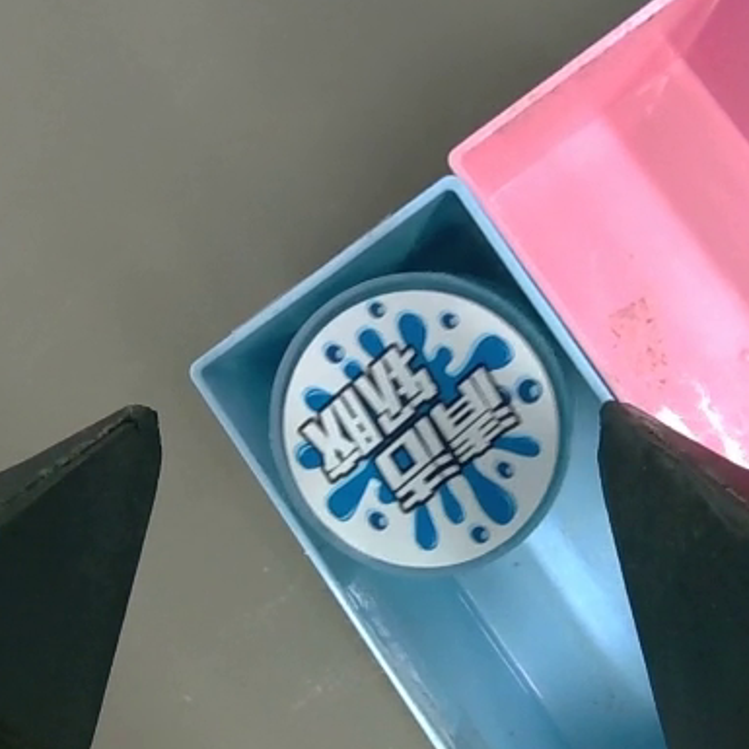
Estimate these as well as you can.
**Question:** how much distance between gripper fingers and the blue tray at (508, 654)
[a] 11.4 cm [b] 72.3 cm [c] 39.1 cm [d] 21.1 cm
**Answer:** a

